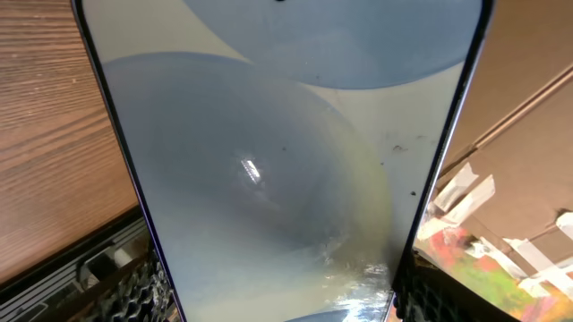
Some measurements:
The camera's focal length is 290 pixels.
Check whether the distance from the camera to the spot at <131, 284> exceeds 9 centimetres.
no
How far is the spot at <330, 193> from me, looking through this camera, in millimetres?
roughly 72 millimetres
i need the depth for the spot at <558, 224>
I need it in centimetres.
roughly 80.5 centimetres
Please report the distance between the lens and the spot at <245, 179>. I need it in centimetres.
roughly 7.0 centimetres
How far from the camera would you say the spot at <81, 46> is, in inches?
roughly 7.3 inches
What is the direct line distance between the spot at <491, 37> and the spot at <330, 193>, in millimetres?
roughly 862 millimetres
